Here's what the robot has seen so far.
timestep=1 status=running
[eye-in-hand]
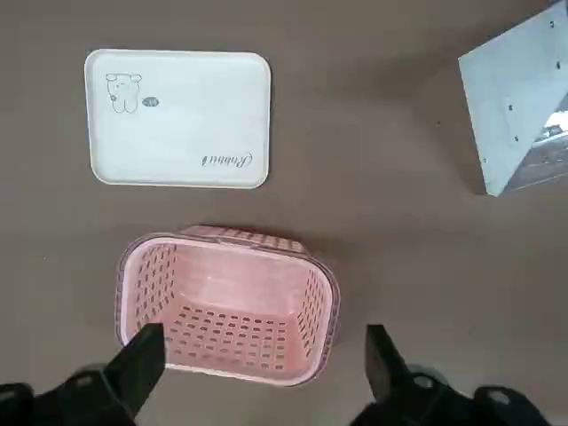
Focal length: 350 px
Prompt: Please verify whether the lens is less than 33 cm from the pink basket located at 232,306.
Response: No

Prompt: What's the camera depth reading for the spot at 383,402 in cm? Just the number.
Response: 8.4

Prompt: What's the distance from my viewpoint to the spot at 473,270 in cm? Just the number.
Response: 62.9

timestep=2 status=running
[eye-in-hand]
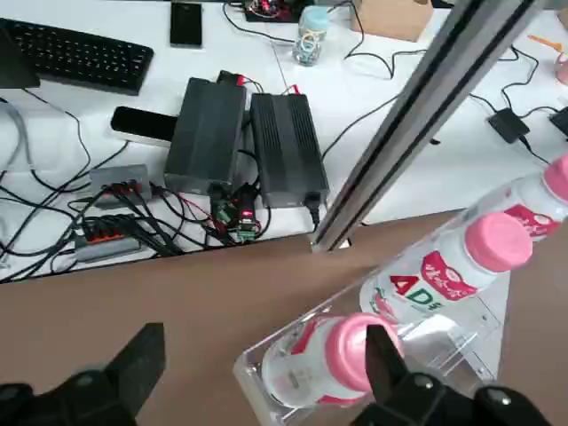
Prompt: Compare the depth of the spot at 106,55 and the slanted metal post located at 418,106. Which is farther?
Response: spot at 106,55

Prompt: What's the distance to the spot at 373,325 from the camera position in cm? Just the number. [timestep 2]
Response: 13.4

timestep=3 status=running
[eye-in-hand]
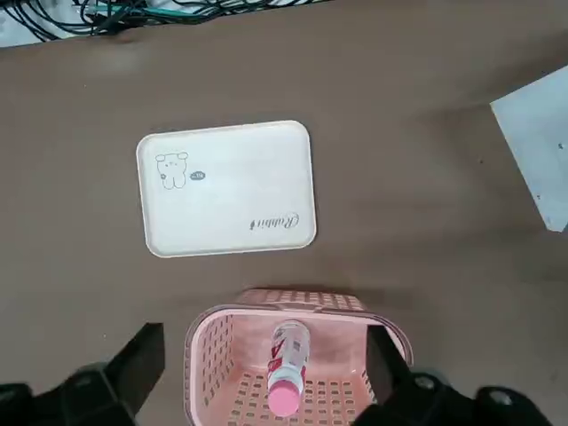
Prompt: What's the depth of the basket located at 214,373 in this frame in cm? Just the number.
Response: 53.5

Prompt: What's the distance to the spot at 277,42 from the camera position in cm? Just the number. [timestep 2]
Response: 88.3

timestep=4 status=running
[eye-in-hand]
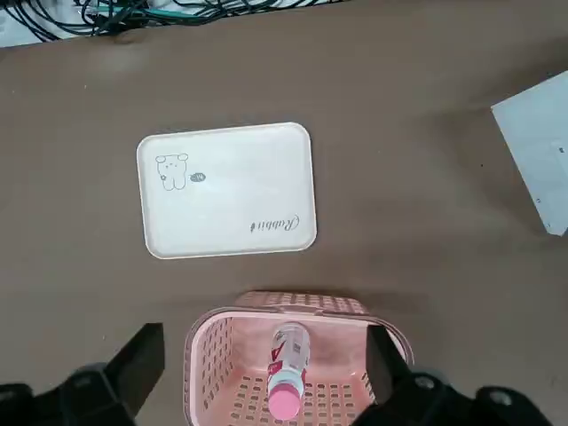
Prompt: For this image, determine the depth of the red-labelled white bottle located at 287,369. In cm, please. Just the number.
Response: 45.4

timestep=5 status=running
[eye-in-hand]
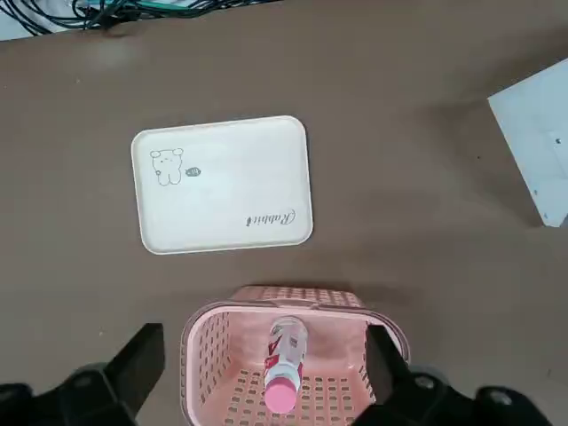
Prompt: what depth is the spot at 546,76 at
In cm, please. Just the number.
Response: 43.5

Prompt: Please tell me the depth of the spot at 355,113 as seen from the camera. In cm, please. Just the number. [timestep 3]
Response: 58.9

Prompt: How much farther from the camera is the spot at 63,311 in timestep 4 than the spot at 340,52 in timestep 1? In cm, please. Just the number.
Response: 8.8

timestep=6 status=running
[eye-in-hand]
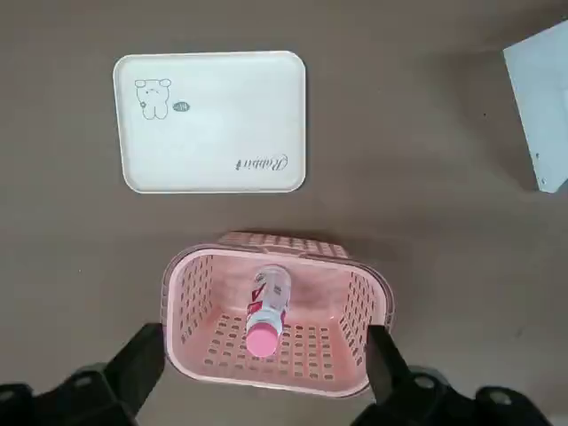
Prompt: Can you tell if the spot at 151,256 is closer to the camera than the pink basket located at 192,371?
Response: No

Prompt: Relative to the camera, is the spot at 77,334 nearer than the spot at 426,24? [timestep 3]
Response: No

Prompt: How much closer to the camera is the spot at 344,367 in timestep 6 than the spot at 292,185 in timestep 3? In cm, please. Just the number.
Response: 9.5

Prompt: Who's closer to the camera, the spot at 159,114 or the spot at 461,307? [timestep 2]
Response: spot at 461,307

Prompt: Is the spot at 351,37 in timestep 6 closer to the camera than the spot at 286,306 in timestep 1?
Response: Yes

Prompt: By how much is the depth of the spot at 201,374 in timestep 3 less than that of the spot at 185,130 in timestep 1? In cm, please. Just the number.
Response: 10.1

